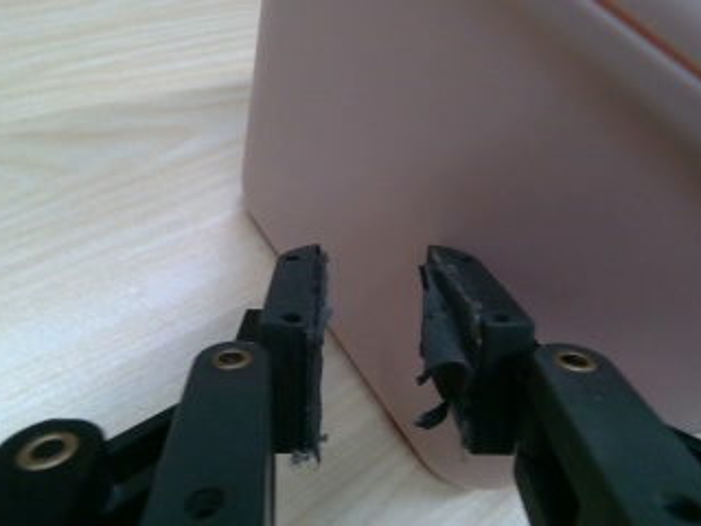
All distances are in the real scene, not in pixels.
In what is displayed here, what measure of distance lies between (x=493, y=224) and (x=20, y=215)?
159mm

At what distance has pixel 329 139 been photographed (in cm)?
12.8

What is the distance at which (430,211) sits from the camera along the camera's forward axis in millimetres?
97

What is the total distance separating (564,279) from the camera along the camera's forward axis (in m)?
0.09

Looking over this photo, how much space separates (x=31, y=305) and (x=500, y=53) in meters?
0.15

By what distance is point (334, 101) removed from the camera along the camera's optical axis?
0.398 feet

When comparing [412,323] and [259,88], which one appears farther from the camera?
[259,88]

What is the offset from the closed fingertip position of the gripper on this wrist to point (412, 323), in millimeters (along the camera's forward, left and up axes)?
(7, -10, -8)

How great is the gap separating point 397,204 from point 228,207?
93 millimetres

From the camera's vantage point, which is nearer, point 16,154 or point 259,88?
point 259,88

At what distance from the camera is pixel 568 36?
0.07 metres

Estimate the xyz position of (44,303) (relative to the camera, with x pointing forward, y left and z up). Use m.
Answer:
(0.148, 0.098, -0.013)

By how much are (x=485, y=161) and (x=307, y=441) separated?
62mm

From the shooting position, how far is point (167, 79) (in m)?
0.22

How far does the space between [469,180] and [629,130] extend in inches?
1.27

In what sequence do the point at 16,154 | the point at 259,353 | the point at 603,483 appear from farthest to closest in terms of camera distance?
the point at 16,154
the point at 259,353
the point at 603,483

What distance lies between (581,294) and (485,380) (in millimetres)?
31

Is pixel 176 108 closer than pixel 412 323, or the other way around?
pixel 412 323

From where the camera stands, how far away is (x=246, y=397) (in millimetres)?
63

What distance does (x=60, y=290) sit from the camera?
0.15m

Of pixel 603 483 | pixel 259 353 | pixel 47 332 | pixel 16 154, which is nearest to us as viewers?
pixel 603 483

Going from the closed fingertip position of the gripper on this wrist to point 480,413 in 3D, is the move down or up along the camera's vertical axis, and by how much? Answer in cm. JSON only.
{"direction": "down", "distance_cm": 1.7}

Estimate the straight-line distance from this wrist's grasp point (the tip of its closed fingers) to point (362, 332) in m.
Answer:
0.04

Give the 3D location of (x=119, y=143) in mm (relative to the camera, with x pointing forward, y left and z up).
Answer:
(193, 96, 49)

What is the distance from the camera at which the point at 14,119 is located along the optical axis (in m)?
0.18

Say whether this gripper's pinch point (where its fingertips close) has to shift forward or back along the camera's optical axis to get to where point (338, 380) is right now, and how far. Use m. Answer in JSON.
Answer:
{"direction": "forward", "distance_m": 0.047}

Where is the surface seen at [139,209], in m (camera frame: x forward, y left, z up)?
(0.177, 0.080, 0.020)
